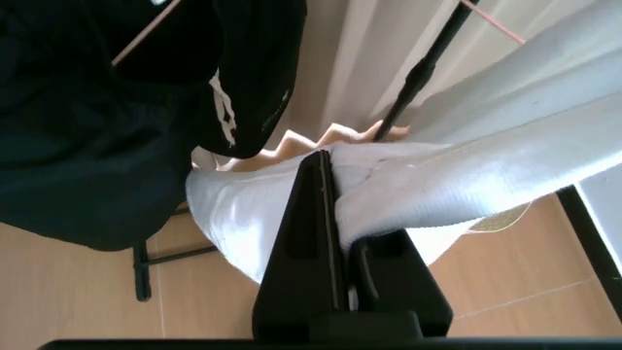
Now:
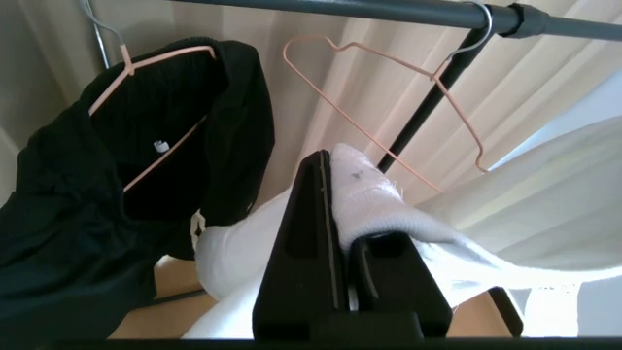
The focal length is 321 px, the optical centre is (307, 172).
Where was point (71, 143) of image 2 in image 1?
out of view
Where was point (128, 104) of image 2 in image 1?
out of view
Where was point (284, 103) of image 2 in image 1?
out of view
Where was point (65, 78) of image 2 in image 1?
out of view
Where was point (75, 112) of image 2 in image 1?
out of view
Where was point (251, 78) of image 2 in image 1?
out of view
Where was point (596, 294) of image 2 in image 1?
out of view
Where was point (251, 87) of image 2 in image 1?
out of view
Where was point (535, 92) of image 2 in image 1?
out of view
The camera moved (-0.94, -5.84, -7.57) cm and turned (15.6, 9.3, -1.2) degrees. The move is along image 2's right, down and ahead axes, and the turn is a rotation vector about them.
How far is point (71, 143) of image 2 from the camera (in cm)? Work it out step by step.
In image 1: out of view, so can't triangulate
Depth by eye ≈ 28.7 cm
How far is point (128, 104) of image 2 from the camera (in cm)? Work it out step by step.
In image 1: out of view, so can't triangulate
Depth by eye ≈ 34.0 cm
